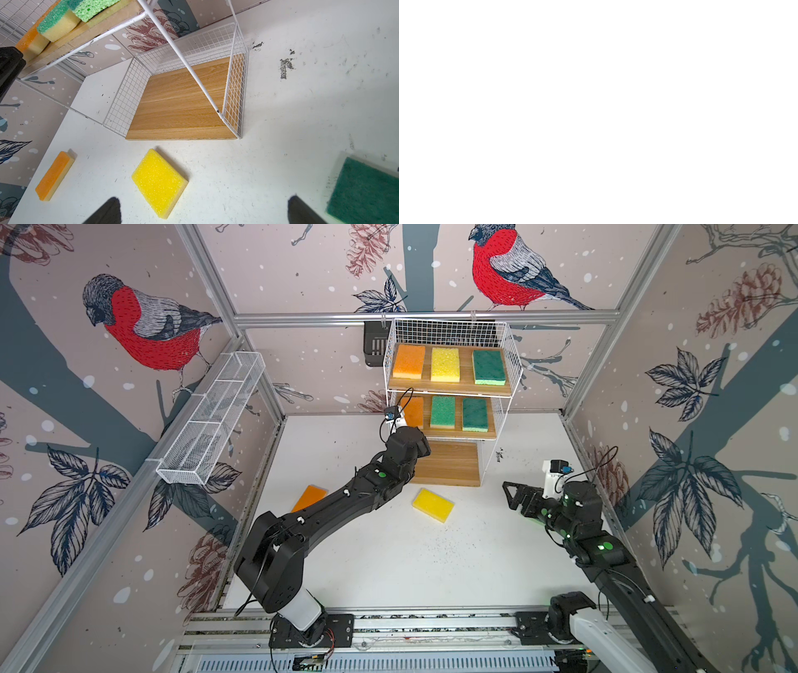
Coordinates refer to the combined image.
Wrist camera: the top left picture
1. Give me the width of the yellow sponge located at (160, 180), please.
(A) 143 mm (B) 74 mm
B
